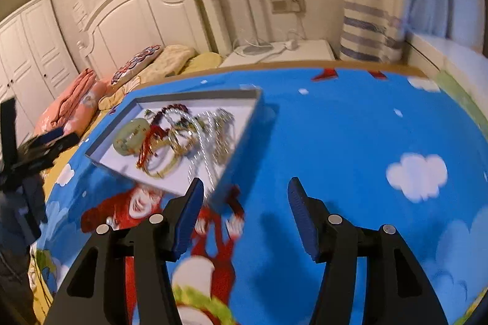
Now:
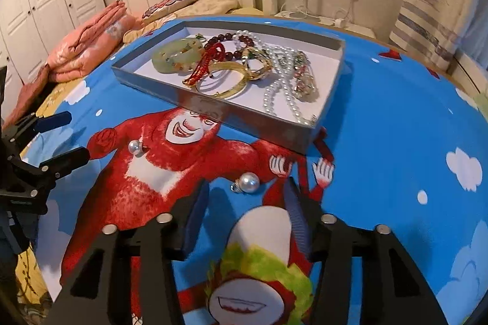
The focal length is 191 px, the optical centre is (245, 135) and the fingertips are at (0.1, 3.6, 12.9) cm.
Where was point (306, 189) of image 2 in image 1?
[221, 244]
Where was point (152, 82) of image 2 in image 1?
[112, 170]
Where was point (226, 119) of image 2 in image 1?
[164, 193]
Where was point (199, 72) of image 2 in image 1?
[142, 158]
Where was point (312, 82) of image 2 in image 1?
[229, 143]
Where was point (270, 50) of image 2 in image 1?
[196, 120]
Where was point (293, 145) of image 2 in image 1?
[210, 207]
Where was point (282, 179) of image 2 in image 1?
[203, 238]
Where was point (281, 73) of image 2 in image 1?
[203, 142]
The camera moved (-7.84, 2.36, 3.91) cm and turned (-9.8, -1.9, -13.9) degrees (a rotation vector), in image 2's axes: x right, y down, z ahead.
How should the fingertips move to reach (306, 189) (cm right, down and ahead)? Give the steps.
In image 1: (221, 244)
Lens distortion: too large to triangulate
Depth ≈ 12.6 cm
Right of the camera ≈ 4.3 cm
Down from the camera ≈ 3.8 cm
From the fingertips = (right, down, depth) − fingertips = (4.3, 3.8, 12.6) − (0.1, 3.6, 12.9) = (4.2, 0.2, -0.3) cm
Is that point where the fingertips would close? maybe
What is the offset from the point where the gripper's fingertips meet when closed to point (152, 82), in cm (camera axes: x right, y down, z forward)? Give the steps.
In image 1: (112, 170)
Lens distortion: too large to triangulate
Depth ≈ 18.2 cm
Right of the camera ≈ -10.1 cm
Down from the camera ≈ -5.7 cm
From the fingertips = (right, down, depth) − fingertips = (-10.1, -5.7, 18.2) − (0.1, 3.6, 12.9) = (-10.2, -9.3, 5.3) cm
Is that point where the fingertips would close? no
